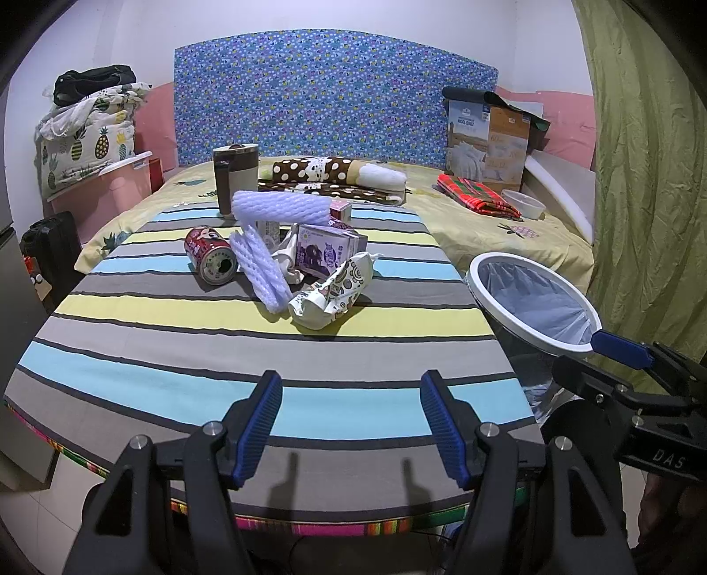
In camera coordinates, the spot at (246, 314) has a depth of 25.8 cm.
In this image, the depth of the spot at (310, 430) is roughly 17.1 cm.
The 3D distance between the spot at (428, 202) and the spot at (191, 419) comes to 93.2 cm.
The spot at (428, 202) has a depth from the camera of 88.2 cm.
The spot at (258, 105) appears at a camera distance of 113.7 cm.
